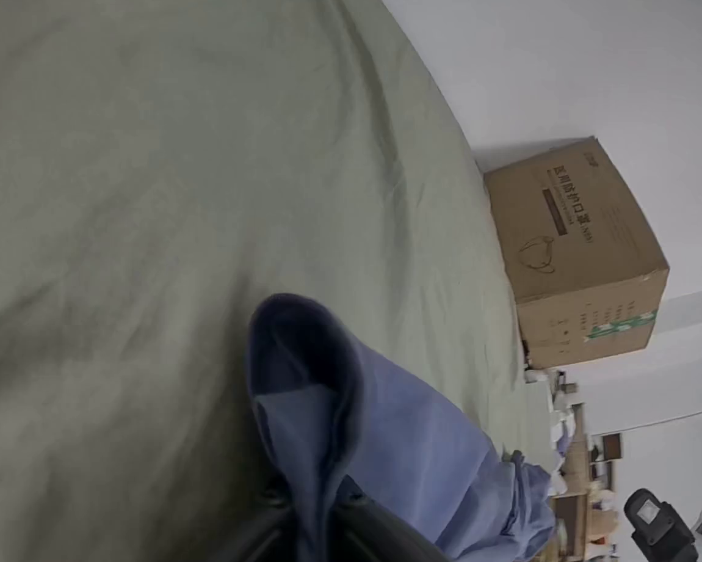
Which sits closer to the camera, the point at <274, 94> or the point at <502, 234>, in this frame? -> point at <274, 94>
The point at <412, 365> is how far from the camera? Measure in m. Leave out the unit. -> 0.247
I want the depth gap: how far behind the point at <290, 275> is the point at <552, 551>? Measure in m. Leave out the unit. -> 1.000
Distance of the point at <274, 94> relative to the point at <412, 365>? Measure in m. Leave out the unit. -> 0.206
Depth of the point at <49, 117> from the viewer? Measure in m. Leave out the unit. -> 0.078
Guess how far the point at <555, 546> is from the lens. Measure in m. Leave out the unit. -> 1.196
Work out how far the point at <502, 234> is from the point at <552, 551>. Measure in m. Leave out the unit. -> 1.518
The point at <555, 546> and the point at <49, 117>: distance? Measure in m. Leave out the unit. -> 2.090
